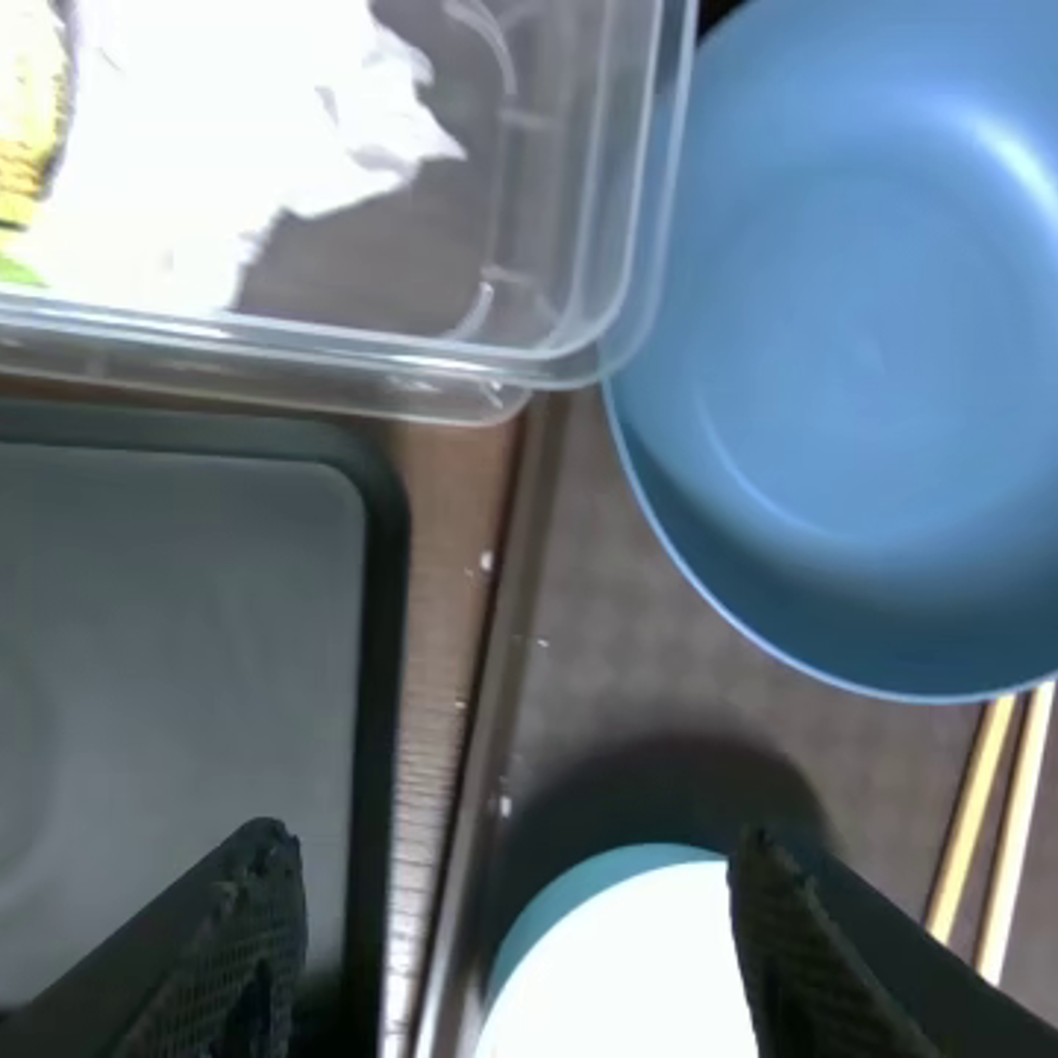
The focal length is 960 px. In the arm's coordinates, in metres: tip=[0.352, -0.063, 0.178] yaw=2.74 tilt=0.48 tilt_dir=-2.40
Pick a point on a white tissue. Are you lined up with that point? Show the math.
White tissue: pixel (251, 119)
Going straight down, the gripper lands at: (371, 629)
Offset right in the image: about -0.033 m
Offset up in the image: about 0.134 m
Image right, in the arm's axes = (cos(yaw), sin(yaw)) = (cos(2.74), sin(2.74)) = (-0.920, 0.391)
Image up, in the arm's axes = (-sin(yaw), cos(yaw)) = (-0.391, -0.920)
Move = offset right * image right + offset up * image up = -0.033 * (-0.920, 0.391) + 0.134 * (-0.391, -0.920) = (-0.022, -0.136) m
Goal = tip + move = (0.352, -0.063) + (-0.022, -0.136) = (0.330, -0.199) m
Length of the move = sqrt((-0.022)^2 + (-0.136)^2) = 0.138 m
Lined up (within 0.02 m)? 0.138 >= 0.02, so no
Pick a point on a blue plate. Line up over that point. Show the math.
Blue plate: pixel (936, 392)
Going straight down, the gripper lands at: (371, 629)
Offset right in the image: about 0.180 m
Offset up in the image: about 0.073 m
Image right, in the arm's axes = (cos(yaw), sin(yaw)) = (cos(2.74), sin(2.74)) = (-0.920, 0.391)
Image up, in the arm's axes = (-sin(yaw), cos(yaw)) = (-0.391, -0.920)
Move = offset right * image right + offset up * image up = 0.180 * (-0.920, 0.391) + 0.073 * (-0.391, -0.920) = (-0.194, 0.003) m
Goal = tip + move = (0.352, -0.063) + (-0.194, 0.003) = (0.158, -0.060) m
Length of the move = sqrt((-0.194)^2 + 0.003^2) = 0.194 m
Lined up before the move (within 0.02 m)? 0.194 >= 0.02, so no
